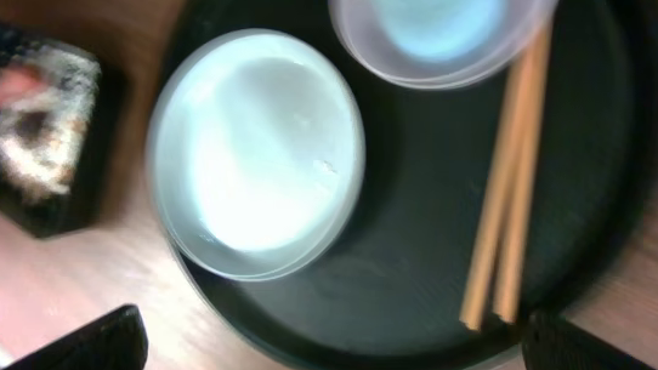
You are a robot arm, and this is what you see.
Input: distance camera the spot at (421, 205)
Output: around 26.7 cm
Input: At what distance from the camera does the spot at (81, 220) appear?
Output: around 39.1 cm
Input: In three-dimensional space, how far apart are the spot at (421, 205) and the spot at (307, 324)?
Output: around 12.6 cm
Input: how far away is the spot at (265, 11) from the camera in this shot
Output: around 32.8 cm
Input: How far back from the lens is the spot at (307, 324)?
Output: around 30.0 cm
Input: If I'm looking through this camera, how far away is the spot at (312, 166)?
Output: around 30.1 cm
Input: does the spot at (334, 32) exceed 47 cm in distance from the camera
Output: no
